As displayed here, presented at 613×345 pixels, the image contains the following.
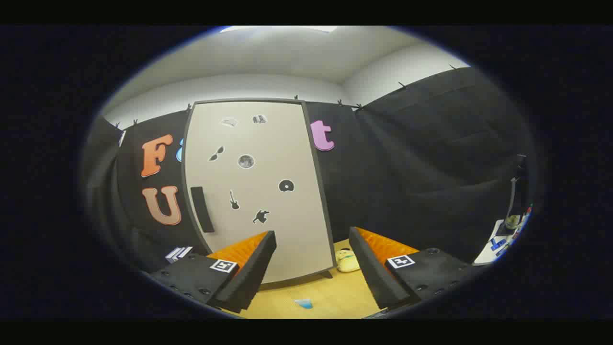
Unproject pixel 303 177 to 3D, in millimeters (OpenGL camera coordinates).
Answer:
(-17, 6, -441)

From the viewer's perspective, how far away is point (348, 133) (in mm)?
1208

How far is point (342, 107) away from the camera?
4.014 ft

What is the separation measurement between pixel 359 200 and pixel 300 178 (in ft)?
2.777

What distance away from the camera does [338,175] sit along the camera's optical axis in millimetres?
1119

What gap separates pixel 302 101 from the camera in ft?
1.523

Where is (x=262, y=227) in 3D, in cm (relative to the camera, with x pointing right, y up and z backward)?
(-12.3, -14.4, -37.5)

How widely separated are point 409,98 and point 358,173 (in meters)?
0.809

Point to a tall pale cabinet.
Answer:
[268, 191]

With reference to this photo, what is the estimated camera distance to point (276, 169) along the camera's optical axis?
1.333 feet

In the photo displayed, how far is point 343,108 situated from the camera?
4.026ft

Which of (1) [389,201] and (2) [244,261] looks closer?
(2) [244,261]

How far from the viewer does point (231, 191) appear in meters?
0.347

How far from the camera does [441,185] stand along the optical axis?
744 millimetres

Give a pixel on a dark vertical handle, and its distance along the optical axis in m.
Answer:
(201, 209), 0.288 m

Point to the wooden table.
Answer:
(325, 297)

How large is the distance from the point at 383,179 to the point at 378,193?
138mm

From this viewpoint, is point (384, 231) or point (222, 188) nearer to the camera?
point (222, 188)

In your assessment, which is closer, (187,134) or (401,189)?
(187,134)

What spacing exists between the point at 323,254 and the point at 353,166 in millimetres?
882
